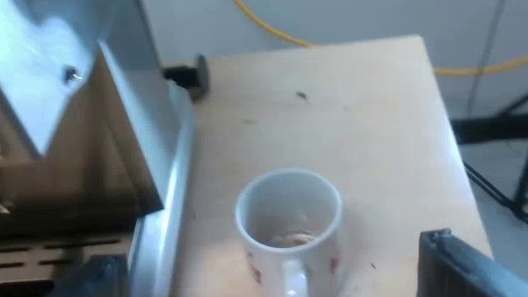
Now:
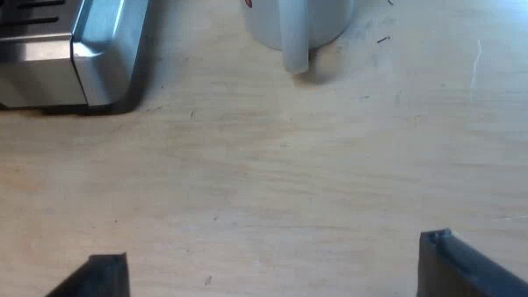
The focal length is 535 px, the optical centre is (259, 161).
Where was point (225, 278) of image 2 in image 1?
out of view
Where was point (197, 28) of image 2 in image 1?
[212, 288]
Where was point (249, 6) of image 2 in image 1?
[259, 283]
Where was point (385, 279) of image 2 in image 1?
out of view
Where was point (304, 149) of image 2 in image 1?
out of view
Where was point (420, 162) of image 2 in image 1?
out of view
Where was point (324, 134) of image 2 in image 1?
out of view
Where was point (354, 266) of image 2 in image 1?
out of view
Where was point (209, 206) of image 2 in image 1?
out of view
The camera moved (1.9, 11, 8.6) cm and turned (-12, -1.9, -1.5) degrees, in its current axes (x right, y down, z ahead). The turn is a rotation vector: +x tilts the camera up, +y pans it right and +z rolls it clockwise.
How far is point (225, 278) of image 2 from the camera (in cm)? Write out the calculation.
Match in image 1: out of view, so can't triangulate
Depth ~ 29.4 cm
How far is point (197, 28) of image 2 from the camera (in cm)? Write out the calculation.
Match in image 1: (212, 288)
Lens distortion: small
Corrected for the turn = (212, 288) rotated by (12, 1.9, 1.5) degrees = (229, 172)
Shift in y = 172 - 28 = 144 px
Pixels from centre = 172 - 161 = 11 px
Depth = (focal length * move down - pixels from centre * move ahead) / shift = (535 * 11 - 11 * 8.6) / 144 = (5885 - 94.6) / 144 = 5790.4 / 144 = 40.2 cm
